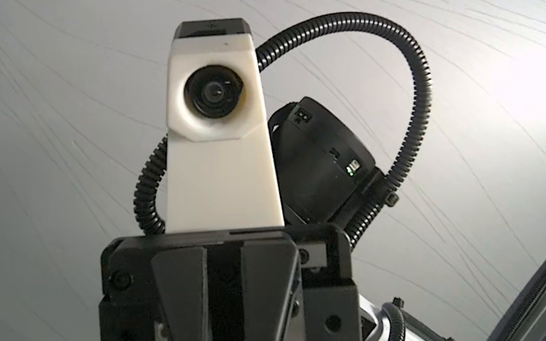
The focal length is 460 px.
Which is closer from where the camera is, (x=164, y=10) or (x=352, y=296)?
(x=352, y=296)

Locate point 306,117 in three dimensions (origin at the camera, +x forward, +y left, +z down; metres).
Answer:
(0.263, -0.017, -0.030)

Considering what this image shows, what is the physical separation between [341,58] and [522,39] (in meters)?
0.253

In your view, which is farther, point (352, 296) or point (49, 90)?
point (49, 90)

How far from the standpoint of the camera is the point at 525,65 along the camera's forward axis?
69.9 cm

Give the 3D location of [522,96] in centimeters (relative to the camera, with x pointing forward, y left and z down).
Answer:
(70.4, -35.3, -10.5)

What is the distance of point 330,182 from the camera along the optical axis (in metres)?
0.265

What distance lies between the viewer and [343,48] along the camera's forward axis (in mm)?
704

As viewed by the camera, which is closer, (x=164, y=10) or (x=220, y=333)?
(x=220, y=333)

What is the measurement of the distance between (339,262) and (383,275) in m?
0.570

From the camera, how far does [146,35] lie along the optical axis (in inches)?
28.00

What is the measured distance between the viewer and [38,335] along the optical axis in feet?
2.528

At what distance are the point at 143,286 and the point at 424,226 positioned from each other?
2.013 feet

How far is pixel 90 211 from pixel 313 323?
63.0 centimetres

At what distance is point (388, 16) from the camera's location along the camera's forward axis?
27.40 inches

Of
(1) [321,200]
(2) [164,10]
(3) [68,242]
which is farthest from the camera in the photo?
(3) [68,242]

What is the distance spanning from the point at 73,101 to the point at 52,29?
118mm

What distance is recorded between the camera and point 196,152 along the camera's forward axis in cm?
18.5

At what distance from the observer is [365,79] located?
2.320 feet

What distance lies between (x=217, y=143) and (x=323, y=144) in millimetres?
91

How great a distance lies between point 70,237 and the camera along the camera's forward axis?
75.0 centimetres

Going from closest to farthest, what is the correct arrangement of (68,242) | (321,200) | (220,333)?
(220,333) → (321,200) → (68,242)

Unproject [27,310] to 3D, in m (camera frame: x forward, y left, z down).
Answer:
(0.767, 0.415, 0.216)
